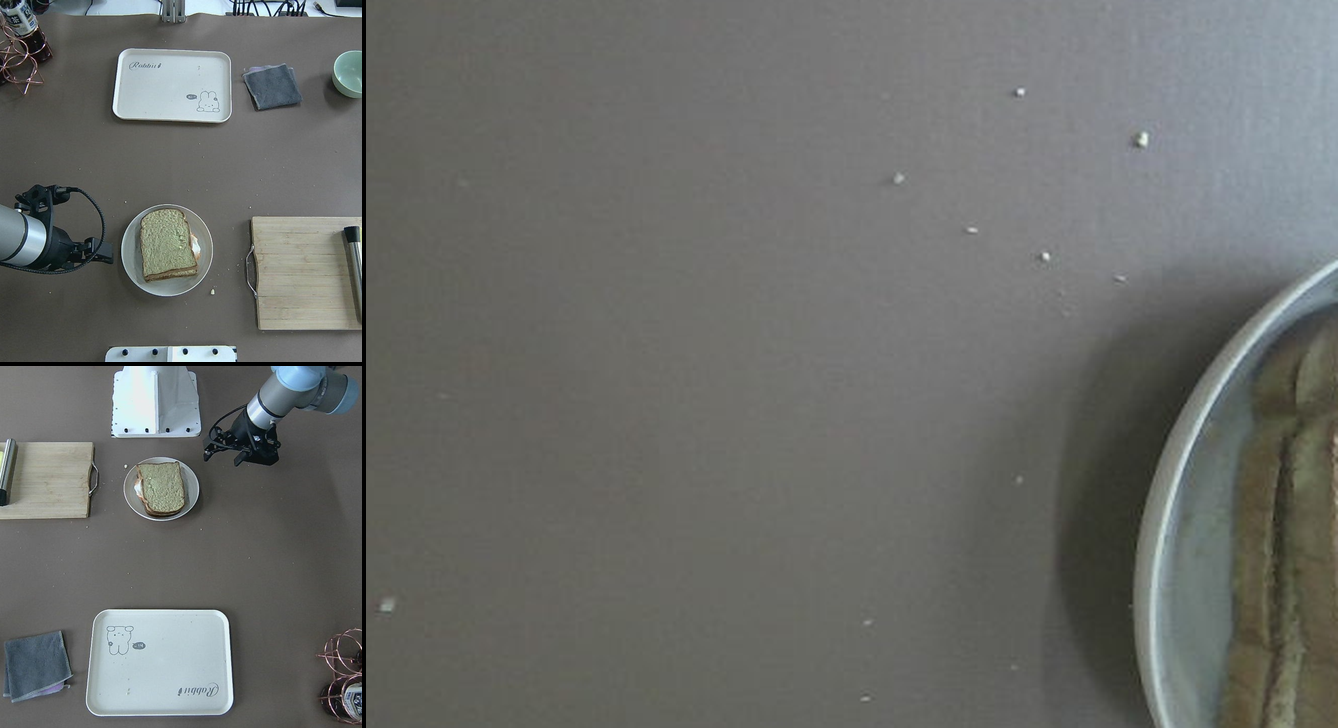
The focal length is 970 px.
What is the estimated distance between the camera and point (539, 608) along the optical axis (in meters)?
0.228

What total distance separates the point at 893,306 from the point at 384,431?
0.123 meters

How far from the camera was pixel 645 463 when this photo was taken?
0.234 metres

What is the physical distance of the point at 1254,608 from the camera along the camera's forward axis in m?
0.283

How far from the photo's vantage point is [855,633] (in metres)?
0.257

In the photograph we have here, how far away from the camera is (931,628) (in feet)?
0.867

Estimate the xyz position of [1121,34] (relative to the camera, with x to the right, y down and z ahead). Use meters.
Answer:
(0.073, -0.090, 0.268)

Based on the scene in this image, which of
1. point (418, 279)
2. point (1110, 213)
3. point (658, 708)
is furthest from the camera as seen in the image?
point (1110, 213)

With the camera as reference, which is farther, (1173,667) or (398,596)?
(1173,667)

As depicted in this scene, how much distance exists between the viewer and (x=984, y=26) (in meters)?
0.254

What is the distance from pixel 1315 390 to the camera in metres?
0.261

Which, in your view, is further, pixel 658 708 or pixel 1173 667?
pixel 1173 667

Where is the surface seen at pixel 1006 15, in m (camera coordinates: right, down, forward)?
(0.040, -0.090, 0.255)

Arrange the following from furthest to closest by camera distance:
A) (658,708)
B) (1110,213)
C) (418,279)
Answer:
(1110,213)
(658,708)
(418,279)

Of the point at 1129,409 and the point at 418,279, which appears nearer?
the point at 418,279

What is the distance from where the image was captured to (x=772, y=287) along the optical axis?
24.1cm

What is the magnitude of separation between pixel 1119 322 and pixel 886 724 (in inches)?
5.08

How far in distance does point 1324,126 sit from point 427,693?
291mm

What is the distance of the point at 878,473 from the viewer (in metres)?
0.255

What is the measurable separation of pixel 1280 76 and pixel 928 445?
153mm

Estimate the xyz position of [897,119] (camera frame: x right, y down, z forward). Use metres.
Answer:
(0.011, -0.061, 0.248)

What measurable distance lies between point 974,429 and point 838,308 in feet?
0.168

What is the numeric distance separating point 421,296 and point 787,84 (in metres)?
0.097
